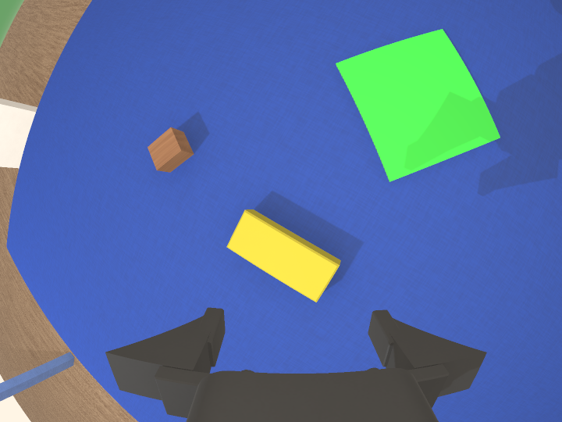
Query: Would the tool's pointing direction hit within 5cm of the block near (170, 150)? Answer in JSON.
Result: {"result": false}
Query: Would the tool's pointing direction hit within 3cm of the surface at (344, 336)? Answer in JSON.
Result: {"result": false}
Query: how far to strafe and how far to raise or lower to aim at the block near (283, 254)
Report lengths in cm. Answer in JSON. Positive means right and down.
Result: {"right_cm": -0.6, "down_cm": -0.3}
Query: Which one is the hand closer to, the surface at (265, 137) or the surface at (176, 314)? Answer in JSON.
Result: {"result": "surface at (265, 137)"}
